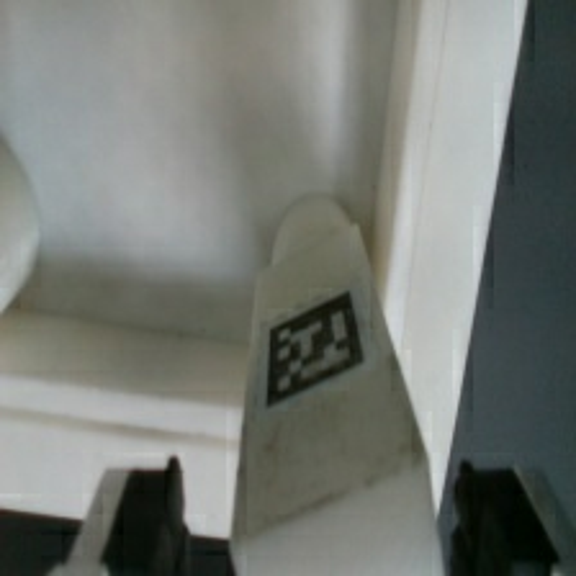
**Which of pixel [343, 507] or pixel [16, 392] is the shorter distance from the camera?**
Pixel [343, 507], it seems.

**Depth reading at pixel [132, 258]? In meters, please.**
Depth: 0.148 m.

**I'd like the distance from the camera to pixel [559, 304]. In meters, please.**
I'd say 0.156 m.

